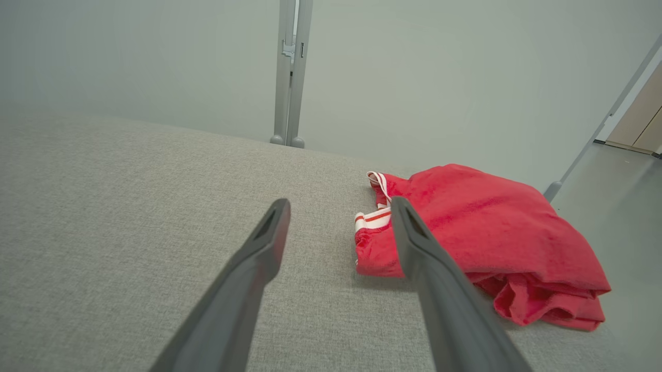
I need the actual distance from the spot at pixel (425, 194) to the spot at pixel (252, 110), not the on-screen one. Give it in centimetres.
approx 52.7 cm
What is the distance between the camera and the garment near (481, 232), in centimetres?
Estimated at 21.5 cm.
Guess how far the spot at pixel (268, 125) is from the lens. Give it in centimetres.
Close to 68.4 cm.
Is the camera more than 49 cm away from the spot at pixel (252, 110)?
yep
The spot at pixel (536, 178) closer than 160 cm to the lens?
yep
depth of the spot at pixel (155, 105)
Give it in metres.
Depth: 0.652 m.
